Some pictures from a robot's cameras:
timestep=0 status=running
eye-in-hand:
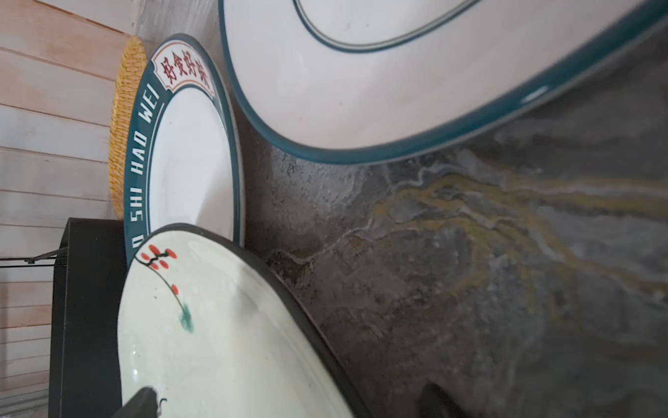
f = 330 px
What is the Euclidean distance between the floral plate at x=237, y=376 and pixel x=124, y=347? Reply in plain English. Approximately 11.5 centimetres.
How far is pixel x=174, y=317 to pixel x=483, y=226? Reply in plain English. It comes to 14.1 centimetres.
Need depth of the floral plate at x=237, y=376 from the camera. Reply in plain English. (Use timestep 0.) Roughly 12.5 centimetres.
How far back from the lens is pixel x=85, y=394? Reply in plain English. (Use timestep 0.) 24.6 centimetres.
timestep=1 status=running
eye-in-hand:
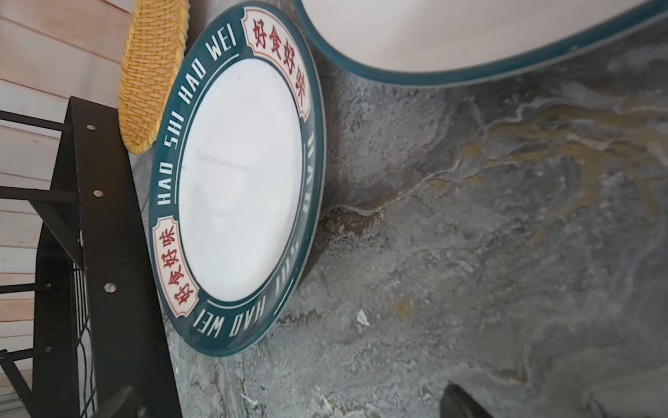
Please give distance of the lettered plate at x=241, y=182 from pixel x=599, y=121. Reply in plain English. Close to 17.7 centimetres.
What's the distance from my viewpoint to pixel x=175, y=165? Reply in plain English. I'd say 25.9 centimetres.
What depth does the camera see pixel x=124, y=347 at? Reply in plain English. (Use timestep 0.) About 19.0 centimetres from the camera.
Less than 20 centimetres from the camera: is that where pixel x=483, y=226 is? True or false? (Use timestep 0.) True
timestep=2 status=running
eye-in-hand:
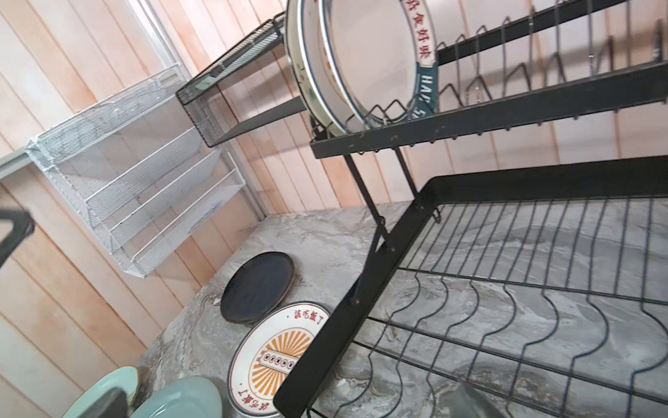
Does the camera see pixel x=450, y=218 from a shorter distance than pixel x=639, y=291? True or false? False
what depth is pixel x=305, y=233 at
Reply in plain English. Estimated at 76.9 centimetres.
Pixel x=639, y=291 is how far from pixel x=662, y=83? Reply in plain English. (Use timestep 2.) Close to 24.8 centimetres.
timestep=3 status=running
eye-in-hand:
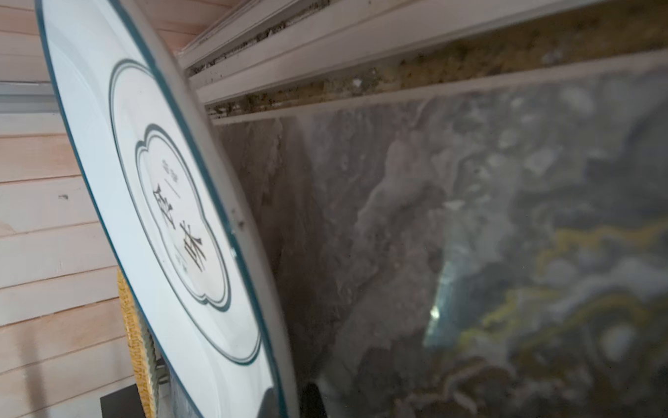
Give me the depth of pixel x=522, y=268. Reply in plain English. Its depth is about 5.6 centimetres.
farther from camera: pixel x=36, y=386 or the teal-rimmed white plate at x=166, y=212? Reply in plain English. Pixel x=36, y=386, by depth.
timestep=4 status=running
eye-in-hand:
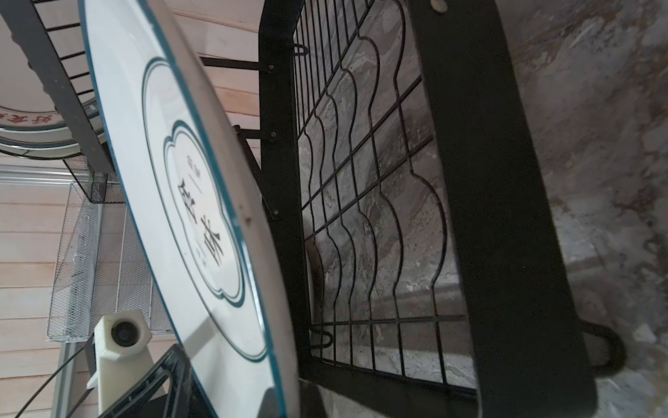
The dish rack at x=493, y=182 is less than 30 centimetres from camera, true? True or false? True
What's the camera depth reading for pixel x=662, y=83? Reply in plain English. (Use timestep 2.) 19.2 centimetres, roughly.
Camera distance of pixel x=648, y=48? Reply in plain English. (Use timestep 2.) Estimated at 44.3 centimetres.
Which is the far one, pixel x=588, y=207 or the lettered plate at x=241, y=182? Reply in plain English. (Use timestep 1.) That would be the lettered plate at x=241, y=182.
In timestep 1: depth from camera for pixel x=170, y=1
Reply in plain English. About 28.7 centimetres.
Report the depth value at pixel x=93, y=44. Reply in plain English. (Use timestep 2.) The depth is 67.3 centimetres.
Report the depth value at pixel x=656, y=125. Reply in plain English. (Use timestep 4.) 12.8 centimetres or so.
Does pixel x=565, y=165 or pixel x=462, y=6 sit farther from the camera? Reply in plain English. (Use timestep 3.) Pixel x=462, y=6 sits farther back.
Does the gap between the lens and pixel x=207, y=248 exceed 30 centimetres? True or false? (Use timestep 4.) False
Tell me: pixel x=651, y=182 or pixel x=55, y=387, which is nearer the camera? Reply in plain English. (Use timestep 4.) Pixel x=651, y=182 is in front.
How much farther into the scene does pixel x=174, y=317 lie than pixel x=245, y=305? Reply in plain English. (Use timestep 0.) Just about 4.2 centimetres.
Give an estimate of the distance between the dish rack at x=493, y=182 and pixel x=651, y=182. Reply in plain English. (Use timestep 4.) 5.0 centimetres
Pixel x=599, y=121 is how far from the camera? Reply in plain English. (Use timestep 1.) Maybe 10.5 centimetres.
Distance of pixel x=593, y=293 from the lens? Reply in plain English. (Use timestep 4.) Close to 14.4 centimetres.
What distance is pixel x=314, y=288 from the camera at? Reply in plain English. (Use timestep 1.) 16.9 centimetres.
